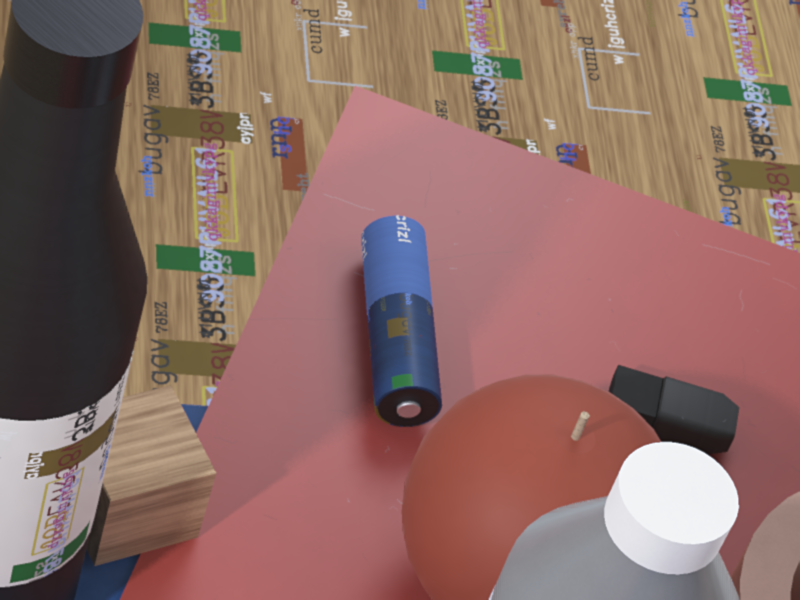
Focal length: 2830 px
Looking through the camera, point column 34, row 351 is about 691 mm away.
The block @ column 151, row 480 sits 806 mm from the camera.
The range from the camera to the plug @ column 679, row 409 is 894 mm.
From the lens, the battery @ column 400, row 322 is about 882 mm away.
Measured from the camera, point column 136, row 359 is 1704 mm away.
